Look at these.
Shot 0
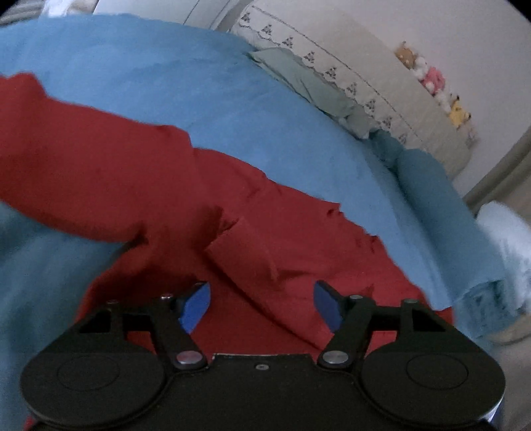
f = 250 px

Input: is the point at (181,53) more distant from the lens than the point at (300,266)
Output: yes
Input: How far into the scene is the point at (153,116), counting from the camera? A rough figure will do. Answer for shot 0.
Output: 0.25 m
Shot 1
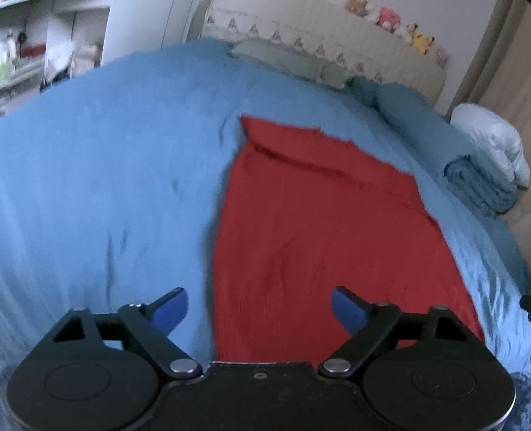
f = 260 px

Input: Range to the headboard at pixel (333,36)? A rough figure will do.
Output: 1.37 m
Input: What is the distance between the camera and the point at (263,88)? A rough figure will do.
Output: 0.80 m
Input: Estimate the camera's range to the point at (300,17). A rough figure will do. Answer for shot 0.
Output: 1.02 m
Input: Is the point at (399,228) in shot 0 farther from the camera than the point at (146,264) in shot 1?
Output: yes
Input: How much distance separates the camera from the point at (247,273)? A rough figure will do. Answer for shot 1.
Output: 0.25 m
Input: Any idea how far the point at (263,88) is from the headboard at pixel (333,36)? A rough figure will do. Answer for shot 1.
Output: 1.07 m
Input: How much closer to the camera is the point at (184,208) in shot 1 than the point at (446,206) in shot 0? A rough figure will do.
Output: 0.40 m
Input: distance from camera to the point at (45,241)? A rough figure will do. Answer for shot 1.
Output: 0.18 m
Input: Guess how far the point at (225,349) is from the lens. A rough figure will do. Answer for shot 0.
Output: 0.14 m
